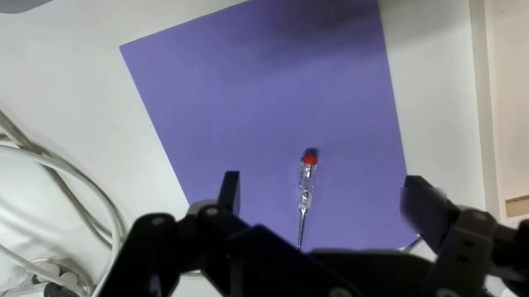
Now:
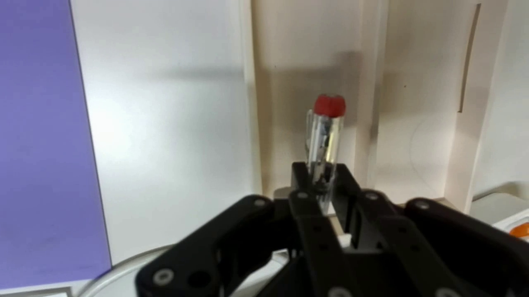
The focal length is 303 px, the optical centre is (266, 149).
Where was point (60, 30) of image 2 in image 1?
[389, 108]
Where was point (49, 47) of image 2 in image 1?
[384, 118]
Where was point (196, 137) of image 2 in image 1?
[467, 146]
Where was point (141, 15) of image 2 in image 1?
[432, 86]
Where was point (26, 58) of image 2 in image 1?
[373, 127]
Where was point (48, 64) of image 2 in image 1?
[384, 127]
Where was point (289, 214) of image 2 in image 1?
on the gripper
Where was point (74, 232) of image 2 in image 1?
[396, 216]
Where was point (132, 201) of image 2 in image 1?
hidden
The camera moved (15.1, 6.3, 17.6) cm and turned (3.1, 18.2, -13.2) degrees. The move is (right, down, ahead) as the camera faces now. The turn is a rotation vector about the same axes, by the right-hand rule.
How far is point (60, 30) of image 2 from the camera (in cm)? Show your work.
In image 1: (389, 108)
Lens distortion: small
With the camera's turn undone = (389, 108) rotated by (-3.1, -18.2, 13.2) degrees = (291, 143)
Disparity in x = 291 - 60 = 231 px
Pixels from centre = 291 - 266 = 25 px
Depth = (focal length * move right - pixels from centre * move ahead) / disparity = (303 * 15.1 - 25 * 17.6) / 231 = (4575.3 - 440) / 231 = 4135.3 / 231 = 17.9 cm
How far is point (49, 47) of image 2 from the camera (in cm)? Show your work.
In image 1: (384, 118)
Lens distortion: small
With the camera's turn undone = (384, 118) rotated by (-3.1, -18.2, 13.2) degrees = (285, 151)
Disparity in x = 285 - 49 = 236 px
Pixels from centre = 285 - 266 = 19 px
Depth = (focal length * move right - pixels from centre * move ahead) / disparity = (303 * 15.1 - 19 * 17.6) / 236 = (4575.3 - 334.4) / 236 = 4240.9 / 236 = 18.0 cm
